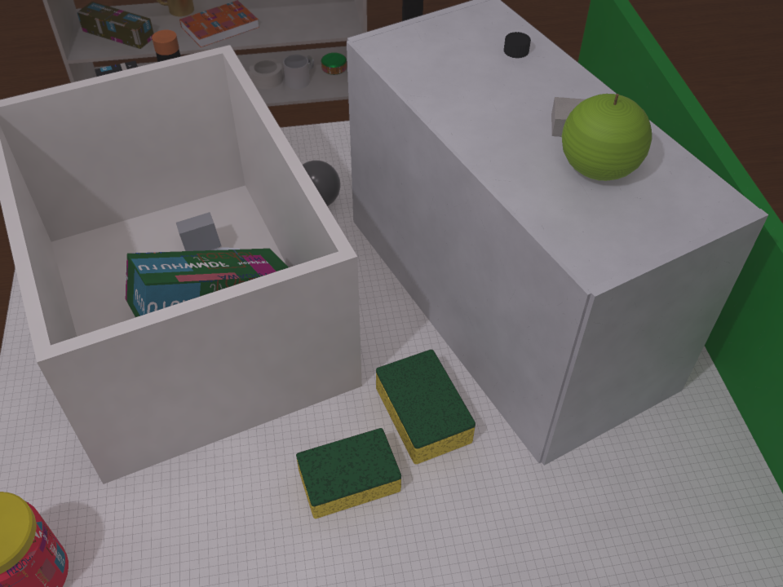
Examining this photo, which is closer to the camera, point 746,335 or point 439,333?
point 746,335

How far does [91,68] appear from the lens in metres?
2.701

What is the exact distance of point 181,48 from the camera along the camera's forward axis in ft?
7.995

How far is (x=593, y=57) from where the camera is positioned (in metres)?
1.222

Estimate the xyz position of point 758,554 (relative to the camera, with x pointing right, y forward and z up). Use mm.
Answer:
(369, 824, -263)

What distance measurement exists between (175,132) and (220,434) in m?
0.410

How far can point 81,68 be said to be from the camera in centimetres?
255.1

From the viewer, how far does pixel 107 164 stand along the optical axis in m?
1.051

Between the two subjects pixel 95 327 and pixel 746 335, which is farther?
pixel 95 327

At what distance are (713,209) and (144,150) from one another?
2.291ft

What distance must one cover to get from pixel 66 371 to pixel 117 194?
1.390 ft

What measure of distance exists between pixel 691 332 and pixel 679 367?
0.067 meters

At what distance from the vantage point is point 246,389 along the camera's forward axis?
86.0 centimetres

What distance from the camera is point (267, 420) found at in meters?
0.918

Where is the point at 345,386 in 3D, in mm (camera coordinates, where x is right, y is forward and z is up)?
(-53, 938, -106)

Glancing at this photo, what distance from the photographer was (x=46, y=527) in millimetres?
759

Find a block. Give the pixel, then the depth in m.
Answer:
(198,233), 1.039 m

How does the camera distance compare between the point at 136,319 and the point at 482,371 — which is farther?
the point at 482,371
